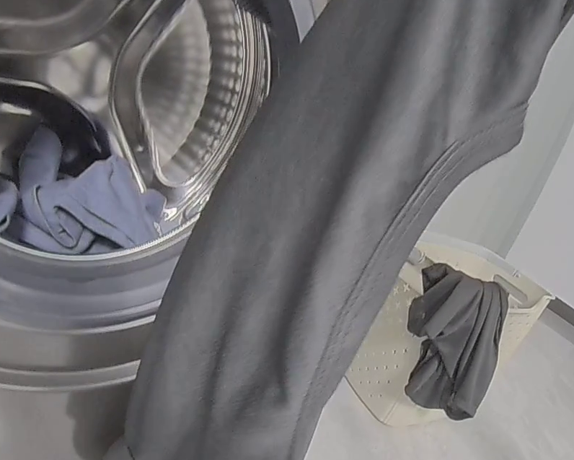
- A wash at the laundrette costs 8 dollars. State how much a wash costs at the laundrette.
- 8 dollars
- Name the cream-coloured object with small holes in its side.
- It is a laundry basket.
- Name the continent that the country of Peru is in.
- South America
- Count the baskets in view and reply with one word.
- One
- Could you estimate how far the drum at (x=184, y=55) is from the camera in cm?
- around 51 cm
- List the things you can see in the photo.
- There is a washing machine with blue fabric in it, a large piece of dark grey fabric, and a cream basket with dark cloth hanging over its edge.
